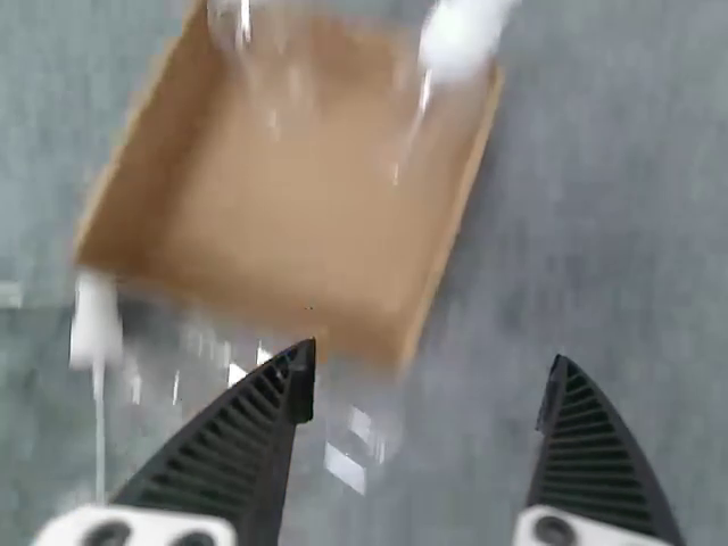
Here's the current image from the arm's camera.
Give the 3D distance separating pixel (626,511) and pixel (703,502).
(A) 11.2 cm
(B) 23.5 cm
(C) 16.2 cm
(D) 34.0 cm
Answer: B
Estimate the true distance between pixel (76,529) and pixel (458,374).
(A) 21.6 cm
(B) 14.1 cm
Answer: A
From the camera, how far is pixel (626,511)?
(A) 4.3 cm
(B) 8.0 cm
Answer: B
How far into the scene is pixel (375,82), counting from the camera?
(A) 33.3 cm
(B) 23.6 cm
(C) 47.2 cm
Answer: A
